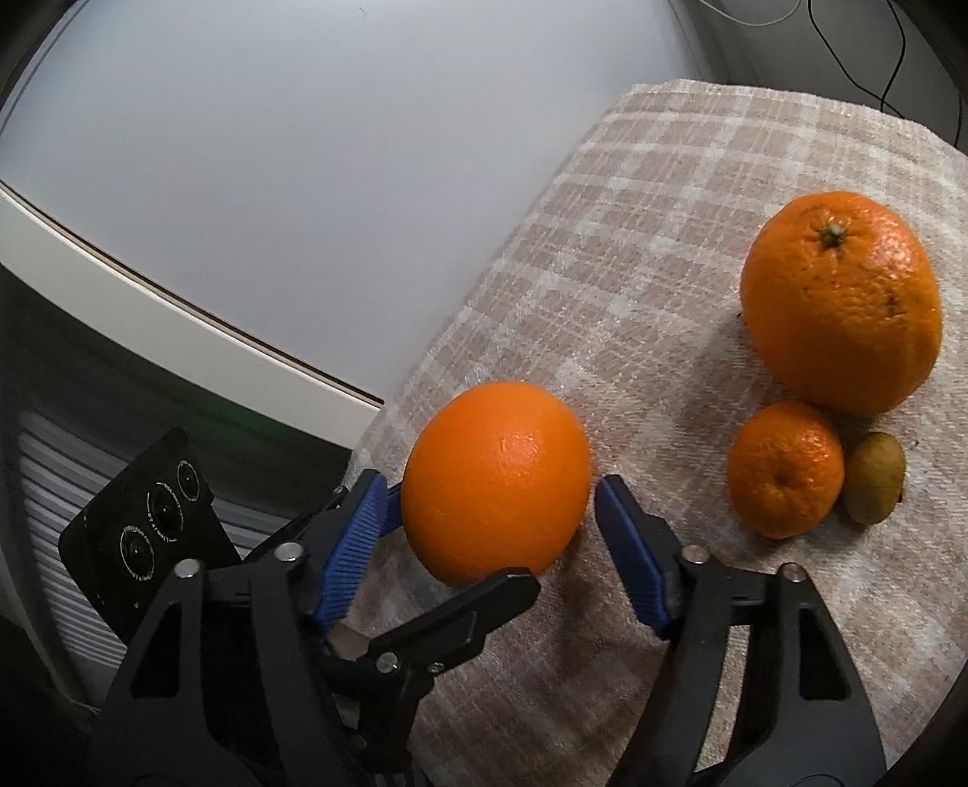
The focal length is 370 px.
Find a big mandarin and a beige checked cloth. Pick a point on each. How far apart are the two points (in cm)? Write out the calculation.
Big mandarin: pixel (499, 468), depth ≈ 10.1 cm
Beige checked cloth: pixel (610, 301), depth ≈ 16.1 cm
Offset in the image plane ≈ 8.0 cm
Depth offset = 16.1 - 10.1 = 6.0 cm
Distance = √(offset in the image plane² + depth offset²) = √(8.0² + 6.0²) = 10.0 cm
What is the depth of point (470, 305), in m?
0.228
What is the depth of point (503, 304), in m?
0.207
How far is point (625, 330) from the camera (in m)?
0.150
